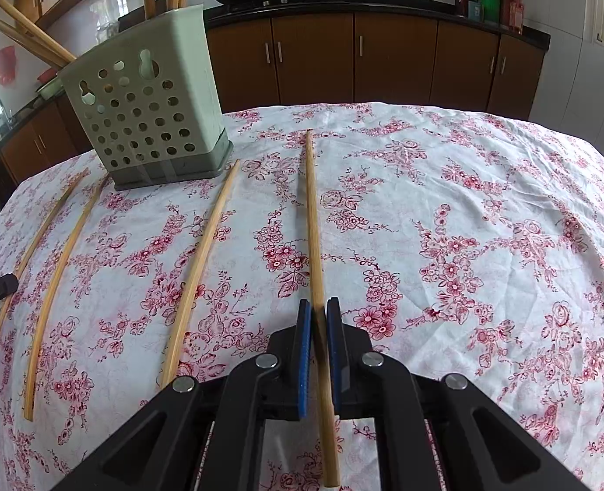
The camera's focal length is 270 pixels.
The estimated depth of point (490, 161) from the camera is 20.8 centimeters.
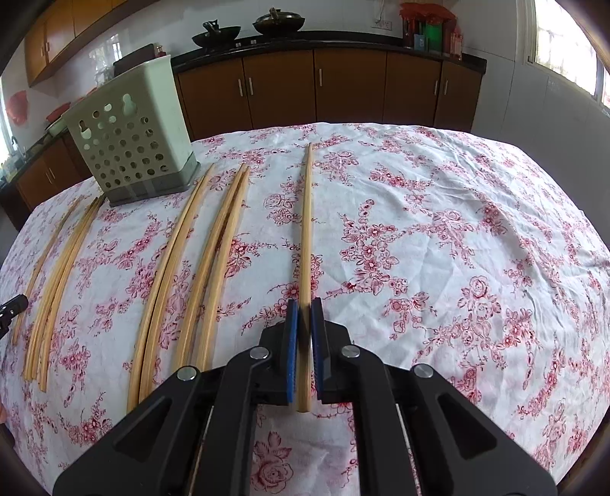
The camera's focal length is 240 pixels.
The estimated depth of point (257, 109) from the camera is 115.2 centimeters.
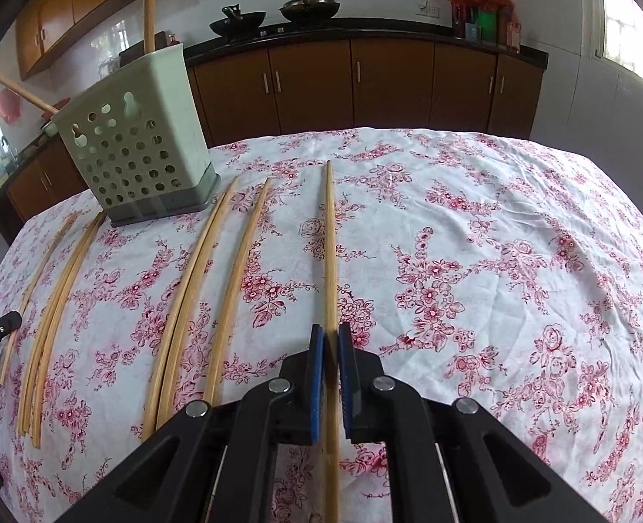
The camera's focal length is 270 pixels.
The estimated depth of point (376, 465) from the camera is 8.7 centimeters.
